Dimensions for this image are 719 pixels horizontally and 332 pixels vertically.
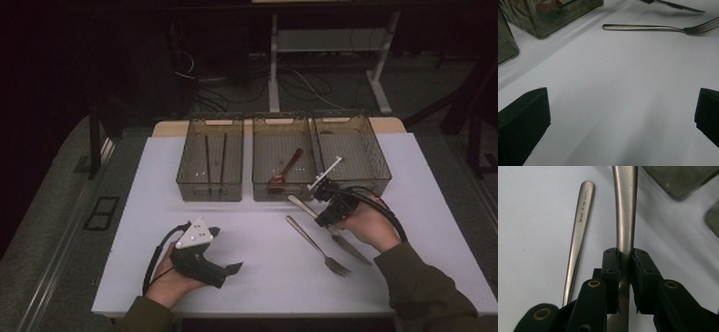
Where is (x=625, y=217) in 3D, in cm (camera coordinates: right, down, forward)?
(1.0, -1.8, 8.5)

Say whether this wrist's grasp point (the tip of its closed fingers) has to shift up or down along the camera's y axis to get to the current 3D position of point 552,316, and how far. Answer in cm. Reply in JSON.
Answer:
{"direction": "down", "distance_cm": 1.7}

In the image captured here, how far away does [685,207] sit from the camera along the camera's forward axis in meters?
0.132

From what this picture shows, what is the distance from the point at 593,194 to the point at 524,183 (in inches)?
2.58

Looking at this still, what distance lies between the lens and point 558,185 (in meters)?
0.137

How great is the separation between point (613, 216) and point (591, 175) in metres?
0.043

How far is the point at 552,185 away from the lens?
13.7cm

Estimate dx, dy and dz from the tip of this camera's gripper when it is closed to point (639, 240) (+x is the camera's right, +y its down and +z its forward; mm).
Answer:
(18, -14, 20)

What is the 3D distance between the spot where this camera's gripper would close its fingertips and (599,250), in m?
0.028

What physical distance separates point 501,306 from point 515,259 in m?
0.045

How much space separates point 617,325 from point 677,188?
115 millimetres

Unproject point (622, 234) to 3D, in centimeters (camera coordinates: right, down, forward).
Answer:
(0.8, -0.8, 8.9)

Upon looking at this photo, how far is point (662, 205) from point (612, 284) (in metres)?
0.094

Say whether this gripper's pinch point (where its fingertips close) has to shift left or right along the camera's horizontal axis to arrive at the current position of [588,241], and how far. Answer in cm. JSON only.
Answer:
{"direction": "left", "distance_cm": 2.7}

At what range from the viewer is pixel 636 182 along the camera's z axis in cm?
8.0

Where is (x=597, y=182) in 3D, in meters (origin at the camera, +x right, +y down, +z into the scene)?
(-0.010, -0.060, 0.135)

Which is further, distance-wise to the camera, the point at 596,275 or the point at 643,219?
the point at 643,219

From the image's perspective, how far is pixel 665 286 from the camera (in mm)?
66

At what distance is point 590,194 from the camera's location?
0.133 metres

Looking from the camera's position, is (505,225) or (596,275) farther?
(505,225)

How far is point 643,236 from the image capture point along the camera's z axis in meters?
0.132

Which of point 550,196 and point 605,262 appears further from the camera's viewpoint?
point 550,196

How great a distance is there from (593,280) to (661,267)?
3.14 inches

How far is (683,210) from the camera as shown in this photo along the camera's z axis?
0.431 feet

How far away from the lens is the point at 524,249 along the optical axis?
136 millimetres
